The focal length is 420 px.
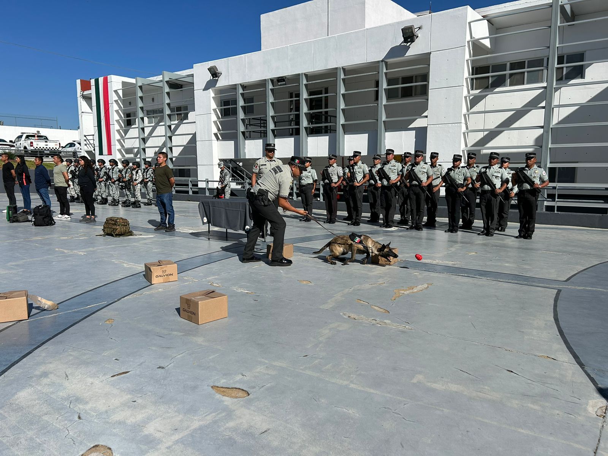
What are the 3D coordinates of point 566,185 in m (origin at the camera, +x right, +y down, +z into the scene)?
(7.28, -1.17, 11.63)

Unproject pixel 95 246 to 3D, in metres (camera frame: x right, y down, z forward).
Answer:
(-4.29, 0.39, 8.65)

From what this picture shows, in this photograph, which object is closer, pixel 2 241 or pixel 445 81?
pixel 2 241

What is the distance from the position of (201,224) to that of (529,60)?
1288 cm

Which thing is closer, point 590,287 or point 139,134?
point 590,287

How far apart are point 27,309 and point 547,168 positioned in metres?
13.8

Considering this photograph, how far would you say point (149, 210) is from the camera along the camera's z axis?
54.2 feet

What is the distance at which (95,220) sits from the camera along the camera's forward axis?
43.2 ft

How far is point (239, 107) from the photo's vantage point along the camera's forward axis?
20297 millimetres

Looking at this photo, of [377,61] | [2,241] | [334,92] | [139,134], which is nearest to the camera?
[2,241]

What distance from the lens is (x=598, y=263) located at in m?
7.25

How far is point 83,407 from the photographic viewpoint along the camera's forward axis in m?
2.77

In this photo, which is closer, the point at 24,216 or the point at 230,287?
the point at 230,287

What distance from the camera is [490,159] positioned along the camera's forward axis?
10.3 metres

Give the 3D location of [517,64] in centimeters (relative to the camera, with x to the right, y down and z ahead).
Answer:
(784, -599, 1541)

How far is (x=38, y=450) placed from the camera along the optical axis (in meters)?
2.35

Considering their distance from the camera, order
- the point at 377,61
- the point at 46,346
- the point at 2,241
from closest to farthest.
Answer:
the point at 46,346, the point at 2,241, the point at 377,61

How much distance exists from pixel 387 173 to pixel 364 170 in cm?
90

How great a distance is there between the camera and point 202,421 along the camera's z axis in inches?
103

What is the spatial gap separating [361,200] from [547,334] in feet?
27.2

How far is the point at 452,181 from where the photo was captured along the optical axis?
10789 millimetres

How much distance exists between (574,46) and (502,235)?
27.4 ft

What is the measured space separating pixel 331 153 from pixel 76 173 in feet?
39.4
